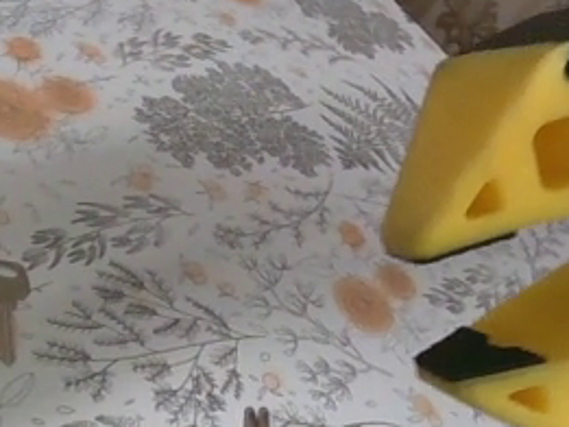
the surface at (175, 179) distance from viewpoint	470 mm
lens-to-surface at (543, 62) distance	125 mm
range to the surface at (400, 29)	787 mm
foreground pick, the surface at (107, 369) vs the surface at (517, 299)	the surface at (517, 299)
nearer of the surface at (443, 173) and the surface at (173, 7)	the surface at (443, 173)
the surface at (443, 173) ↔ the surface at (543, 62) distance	22 mm
